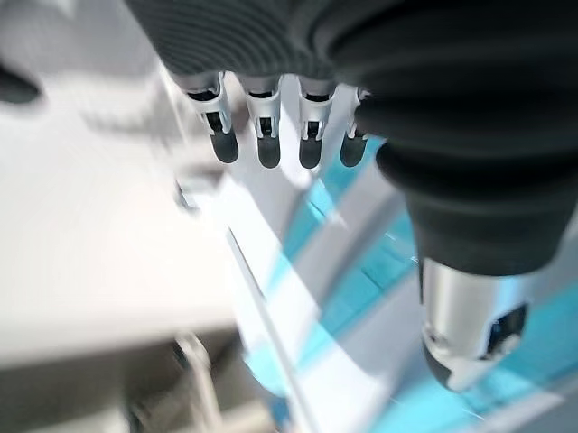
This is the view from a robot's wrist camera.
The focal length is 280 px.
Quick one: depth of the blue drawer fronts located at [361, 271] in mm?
259 millimetres.
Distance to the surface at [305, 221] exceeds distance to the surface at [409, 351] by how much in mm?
106 millimetres.
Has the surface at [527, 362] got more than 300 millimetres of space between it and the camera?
No.
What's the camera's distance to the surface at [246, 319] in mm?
528 millimetres.
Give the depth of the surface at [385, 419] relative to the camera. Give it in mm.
235 millimetres.
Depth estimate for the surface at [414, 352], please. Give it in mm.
217 millimetres.
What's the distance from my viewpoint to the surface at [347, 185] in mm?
279 millimetres.
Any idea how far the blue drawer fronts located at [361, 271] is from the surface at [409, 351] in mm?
75 millimetres.
